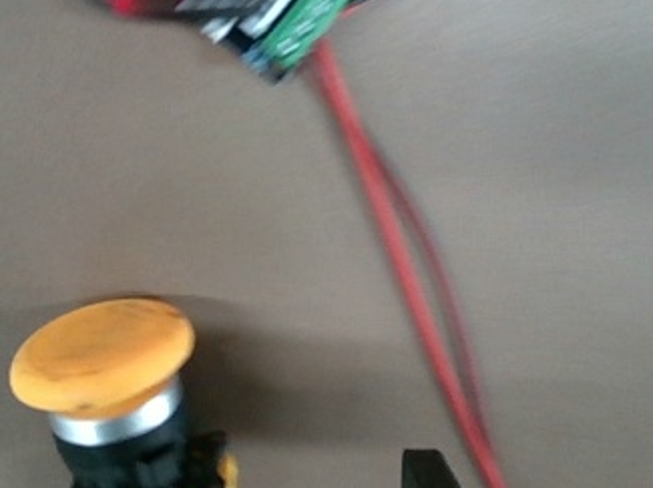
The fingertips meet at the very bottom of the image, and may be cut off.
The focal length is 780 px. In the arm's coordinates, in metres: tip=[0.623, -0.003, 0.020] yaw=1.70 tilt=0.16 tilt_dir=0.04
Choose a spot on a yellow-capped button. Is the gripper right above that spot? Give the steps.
Yellow-capped button: at (107, 358)
Spot straight below the gripper: (184, 457)
Gap right in the image ≈ -0.015 m
Gap up in the image ≈ 0.024 m
Image right, in the arm's axes = (cos(yaw), sin(yaw)) = (cos(1.70), sin(1.70)) = (-0.129, 0.992)
Image up, in the arm's axes = (-sin(yaw), cos(yaw)) = (-0.992, -0.129)
Move = gap right × image right + gap up × image up = -0.015 × (-0.129, 0.992) + 0.024 × (-0.992, -0.129) = (-0.022, -0.018) m
Target = tip + move = (0.623, -0.003) + (-0.022, -0.018) = (0.601, -0.021) m
Distance to move = √((-0.022)² + (-0.018)²) = 0.028 m
Lined up (within 0.02 m)? 0.028 ≥ 0.02, so no
